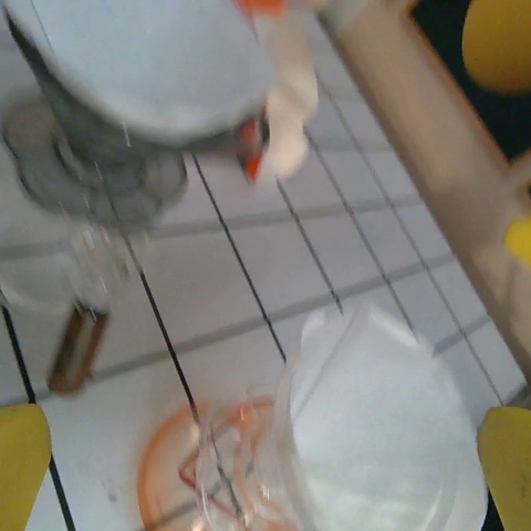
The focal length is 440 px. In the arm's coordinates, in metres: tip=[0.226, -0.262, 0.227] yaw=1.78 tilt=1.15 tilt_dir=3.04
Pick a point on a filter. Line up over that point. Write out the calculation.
Filter: pixel (385, 430)
Going straight down, the gripper lands at: (42, 507)
Offset right in the picture ~ 0.110 m
Offset up in the picture ~ 0.026 m
Picture right, in the arm's axes = (cos(yaw), sin(yaw)) = (cos(1.78), sin(1.78)) = (-0.208, 0.978)
Picture up, in the arm's axes = (-sin(yaw), cos(yaw)) = (-0.978, -0.208)
Move = offset right * picture right + offset up * picture up = 0.110 * (-0.208, 0.978) + 0.026 * (-0.978, -0.208) = (-0.048, 0.102) m
Target = tip + move = (0.226, -0.262) + (-0.048, 0.102) = (0.178, -0.160) m
Length of the move = sqrt((-0.048)**2 + 0.102**2) = 0.113 m
Already lined up (within 0.02 m)? 0.113 >= 0.02, so no
